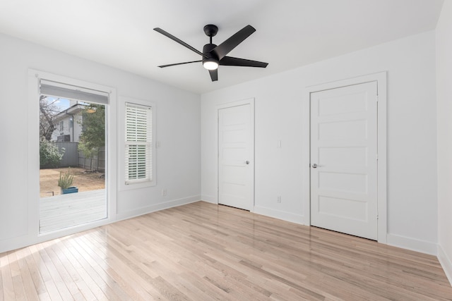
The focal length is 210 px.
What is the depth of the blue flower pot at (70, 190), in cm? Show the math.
Opposite edges: (61, 191), (78, 189)
Real size ≈ 37.0 cm
Size in the image = √((78 - 61)² + (191 - 189)²) = 17 px
Depth = focal length · real size / size in the image = 210 · 37.0 / 17 = 457.1 cm
